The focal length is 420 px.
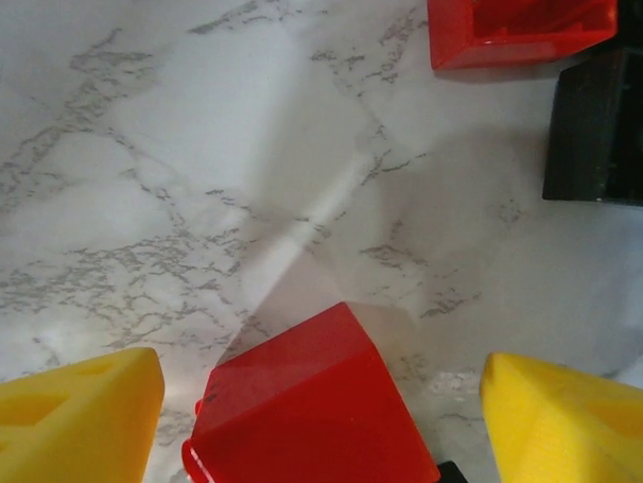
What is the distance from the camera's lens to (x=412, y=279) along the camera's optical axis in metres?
0.109

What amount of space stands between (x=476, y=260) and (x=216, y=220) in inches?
2.67

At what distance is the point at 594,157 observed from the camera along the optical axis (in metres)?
0.088

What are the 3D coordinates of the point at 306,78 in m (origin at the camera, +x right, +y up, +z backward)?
(-0.004, 0.039, -0.099)

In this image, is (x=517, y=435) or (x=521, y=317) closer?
(x=517, y=435)

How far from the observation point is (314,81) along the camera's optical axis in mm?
99

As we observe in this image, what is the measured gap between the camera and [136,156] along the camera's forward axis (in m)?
0.096

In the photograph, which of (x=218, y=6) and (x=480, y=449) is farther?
(x=480, y=449)

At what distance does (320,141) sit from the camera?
10.1 centimetres

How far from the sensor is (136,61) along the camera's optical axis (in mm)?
93

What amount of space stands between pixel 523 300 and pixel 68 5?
0.132m

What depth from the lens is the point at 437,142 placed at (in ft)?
0.344

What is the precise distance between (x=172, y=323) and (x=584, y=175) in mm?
101

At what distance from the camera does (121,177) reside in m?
0.096

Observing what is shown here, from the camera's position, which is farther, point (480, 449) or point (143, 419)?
point (480, 449)

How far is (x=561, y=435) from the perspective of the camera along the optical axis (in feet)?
0.213

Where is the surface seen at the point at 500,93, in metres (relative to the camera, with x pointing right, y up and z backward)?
(0.045, 0.037, -0.105)

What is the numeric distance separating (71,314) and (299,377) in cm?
6.0

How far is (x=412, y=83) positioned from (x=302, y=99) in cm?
2.7

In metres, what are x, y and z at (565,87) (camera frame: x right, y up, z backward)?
(0.059, 0.037, -0.100)

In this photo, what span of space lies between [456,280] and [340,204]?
0.123 ft
